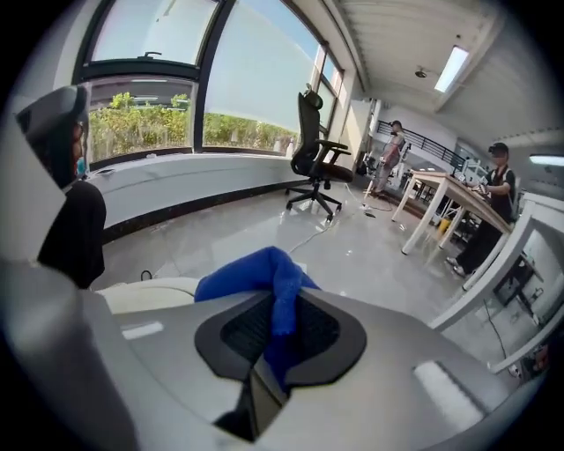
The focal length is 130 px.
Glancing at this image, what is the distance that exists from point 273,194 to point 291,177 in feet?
1.351

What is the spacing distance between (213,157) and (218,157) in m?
0.036

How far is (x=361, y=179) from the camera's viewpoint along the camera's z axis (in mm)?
3292

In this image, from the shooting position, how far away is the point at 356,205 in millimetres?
1709

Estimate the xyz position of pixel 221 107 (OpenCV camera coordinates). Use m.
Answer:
(-0.563, -1.006, 0.893)

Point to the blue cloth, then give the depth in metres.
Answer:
[255, 273], 0.102 metres

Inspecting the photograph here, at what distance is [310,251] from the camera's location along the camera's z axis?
0.775 m

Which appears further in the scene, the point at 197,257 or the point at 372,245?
the point at 372,245

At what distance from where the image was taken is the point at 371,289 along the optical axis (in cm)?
59.2

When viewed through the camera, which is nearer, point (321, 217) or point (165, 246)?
point (165, 246)

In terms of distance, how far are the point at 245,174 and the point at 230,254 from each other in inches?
29.17

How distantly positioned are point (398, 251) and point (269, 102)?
201.7 centimetres

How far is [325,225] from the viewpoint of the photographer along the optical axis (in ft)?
3.504

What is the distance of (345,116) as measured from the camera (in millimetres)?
2104

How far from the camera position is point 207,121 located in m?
0.872

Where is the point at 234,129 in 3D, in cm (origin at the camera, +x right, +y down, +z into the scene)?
(-49.8, -91.4, 110.8)

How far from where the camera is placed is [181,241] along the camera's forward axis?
619 mm

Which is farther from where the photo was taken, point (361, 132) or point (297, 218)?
point (361, 132)
